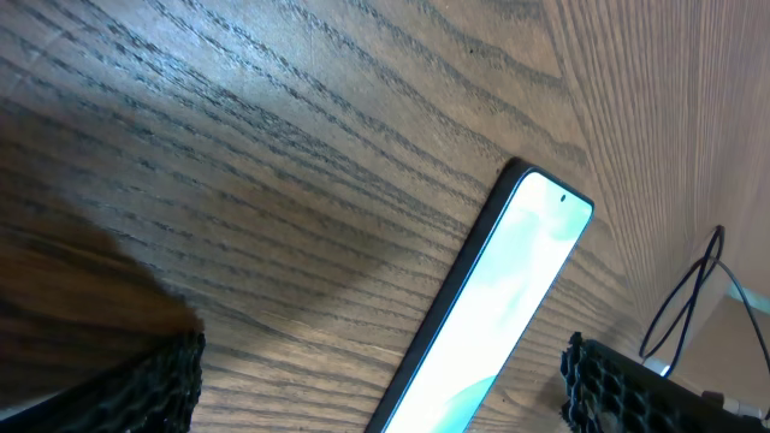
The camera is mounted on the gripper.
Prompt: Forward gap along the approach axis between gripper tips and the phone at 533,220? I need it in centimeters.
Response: Estimated 6.7 centimeters.

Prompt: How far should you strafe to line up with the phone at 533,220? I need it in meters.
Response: Approximately 0.059 meters to the right.

